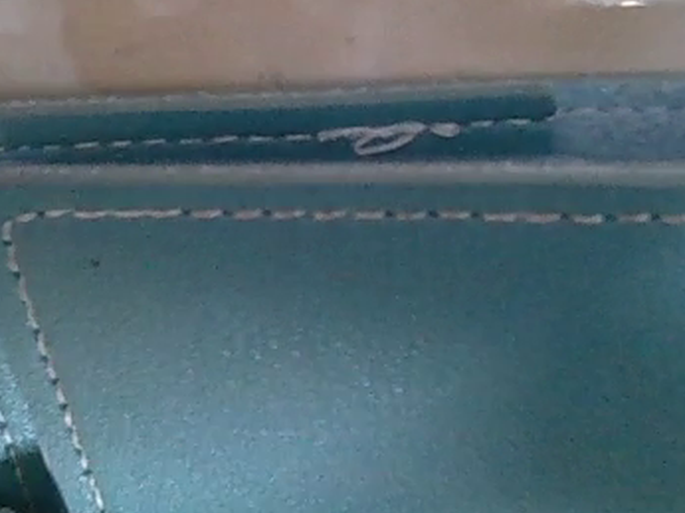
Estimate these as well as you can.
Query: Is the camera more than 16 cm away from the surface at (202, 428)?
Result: No.
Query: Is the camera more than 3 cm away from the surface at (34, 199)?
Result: Yes.
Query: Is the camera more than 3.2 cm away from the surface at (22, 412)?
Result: Yes.
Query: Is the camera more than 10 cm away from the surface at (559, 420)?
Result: No.
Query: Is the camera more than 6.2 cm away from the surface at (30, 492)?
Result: Yes.
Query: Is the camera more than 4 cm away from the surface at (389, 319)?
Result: Yes.
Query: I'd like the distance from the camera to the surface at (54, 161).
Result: 6.2 cm, roughly.
